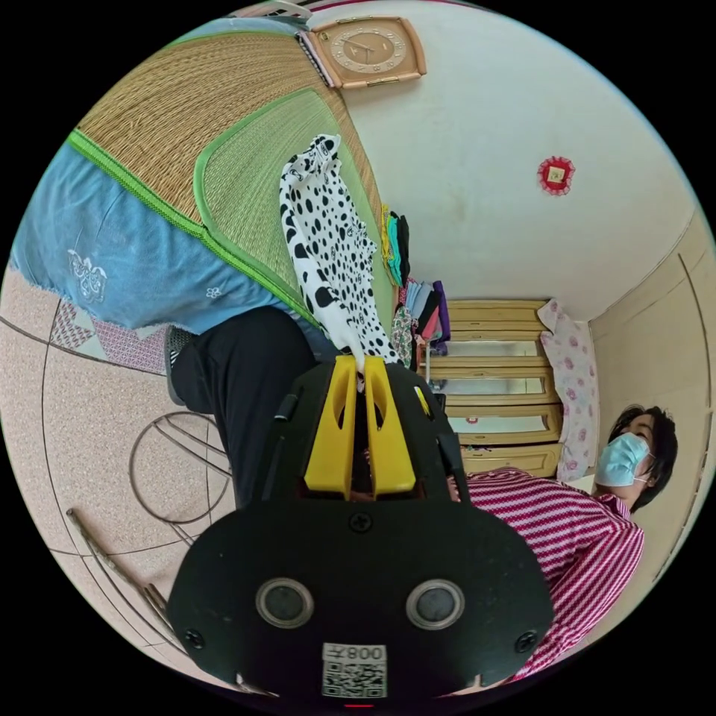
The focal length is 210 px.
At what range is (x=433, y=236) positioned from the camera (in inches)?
58.44

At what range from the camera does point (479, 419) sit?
1.99 m

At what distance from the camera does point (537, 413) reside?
1.78m

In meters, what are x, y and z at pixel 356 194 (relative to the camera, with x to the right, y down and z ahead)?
(-0.026, -0.748, 0.743)

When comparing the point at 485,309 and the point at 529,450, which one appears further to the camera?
the point at 485,309

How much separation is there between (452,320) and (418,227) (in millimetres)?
1206

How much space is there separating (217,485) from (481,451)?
2.24 meters

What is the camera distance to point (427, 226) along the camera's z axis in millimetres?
1390

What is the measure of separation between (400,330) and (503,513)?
53.80 inches

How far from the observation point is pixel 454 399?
7.011 feet

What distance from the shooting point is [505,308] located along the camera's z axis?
211.6 cm

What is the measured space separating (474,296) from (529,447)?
1.84 metres

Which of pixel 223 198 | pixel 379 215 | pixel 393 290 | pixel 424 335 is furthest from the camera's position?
pixel 424 335

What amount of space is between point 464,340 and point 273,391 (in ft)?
7.67

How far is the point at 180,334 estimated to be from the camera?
0.60m

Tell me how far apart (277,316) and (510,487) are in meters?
0.77

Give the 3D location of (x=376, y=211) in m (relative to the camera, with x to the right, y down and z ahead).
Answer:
(0.088, -0.934, 1.080)

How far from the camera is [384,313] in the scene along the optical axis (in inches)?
50.13

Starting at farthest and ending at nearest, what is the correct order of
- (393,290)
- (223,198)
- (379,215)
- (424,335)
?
1. (424,335)
2. (393,290)
3. (379,215)
4. (223,198)

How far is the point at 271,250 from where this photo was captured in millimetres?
320

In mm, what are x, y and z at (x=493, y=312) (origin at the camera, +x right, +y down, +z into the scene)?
(1562, -619, 2156)

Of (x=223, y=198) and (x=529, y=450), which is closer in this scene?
(x=223, y=198)

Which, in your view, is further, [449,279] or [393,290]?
[449,279]
